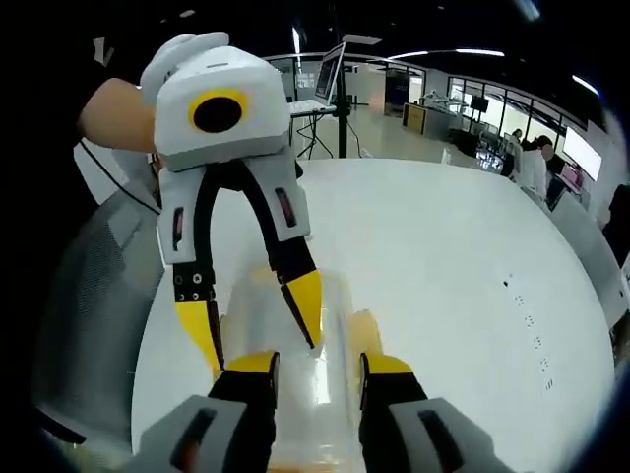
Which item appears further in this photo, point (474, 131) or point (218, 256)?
point (474, 131)

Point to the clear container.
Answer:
[292,327]

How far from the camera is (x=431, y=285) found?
26.2 cm

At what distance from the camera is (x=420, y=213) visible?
0.383 meters

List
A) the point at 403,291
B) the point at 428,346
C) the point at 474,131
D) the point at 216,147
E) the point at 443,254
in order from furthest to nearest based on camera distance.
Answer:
the point at 474,131 → the point at 443,254 → the point at 403,291 → the point at 428,346 → the point at 216,147

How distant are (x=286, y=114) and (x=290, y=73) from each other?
21.211 feet

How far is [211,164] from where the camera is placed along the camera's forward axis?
0.114 meters

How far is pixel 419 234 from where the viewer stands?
1.107 feet

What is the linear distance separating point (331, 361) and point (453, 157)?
3983mm

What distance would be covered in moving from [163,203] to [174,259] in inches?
1.45

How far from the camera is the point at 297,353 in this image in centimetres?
20.8

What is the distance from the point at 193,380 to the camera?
0.575 ft

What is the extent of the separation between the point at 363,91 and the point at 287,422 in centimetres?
651.6

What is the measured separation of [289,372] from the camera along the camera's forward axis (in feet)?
0.630

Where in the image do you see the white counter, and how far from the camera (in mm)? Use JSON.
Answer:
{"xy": [443, 296], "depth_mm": 247}

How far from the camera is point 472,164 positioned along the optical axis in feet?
8.868

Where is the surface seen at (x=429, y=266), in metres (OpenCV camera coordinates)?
(0.175, 0.024, 0.285)

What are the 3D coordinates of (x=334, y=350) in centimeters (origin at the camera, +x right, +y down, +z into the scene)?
(2.0, 11.0, 20.9)

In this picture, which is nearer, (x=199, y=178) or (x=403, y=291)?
(x=199, y=178)
